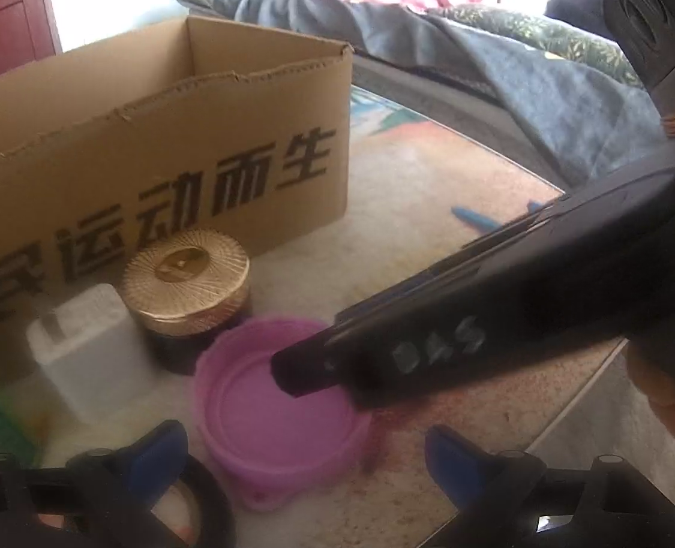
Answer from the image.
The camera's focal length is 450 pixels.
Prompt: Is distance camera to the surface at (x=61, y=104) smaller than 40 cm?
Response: Yes

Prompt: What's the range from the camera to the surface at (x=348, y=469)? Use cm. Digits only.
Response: 16.1

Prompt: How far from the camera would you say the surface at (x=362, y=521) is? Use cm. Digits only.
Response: 14.6

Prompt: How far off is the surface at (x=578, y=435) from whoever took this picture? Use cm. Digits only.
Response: 17.3

